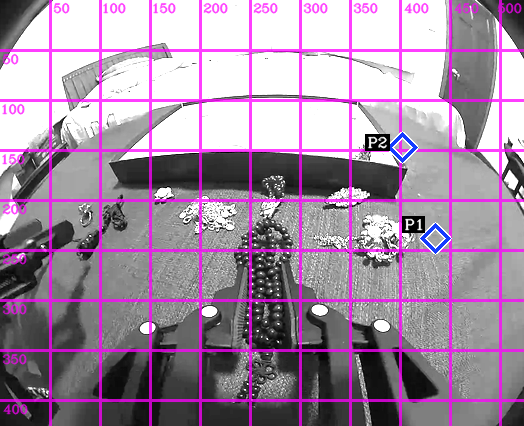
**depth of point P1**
The scene depth at point P1 is 13.2 cm.

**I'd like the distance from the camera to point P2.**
The scene depth at point P2 is 24.4 cm.

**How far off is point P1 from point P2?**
As the crow flies, point P2 to point P1 is 17.6 cm.

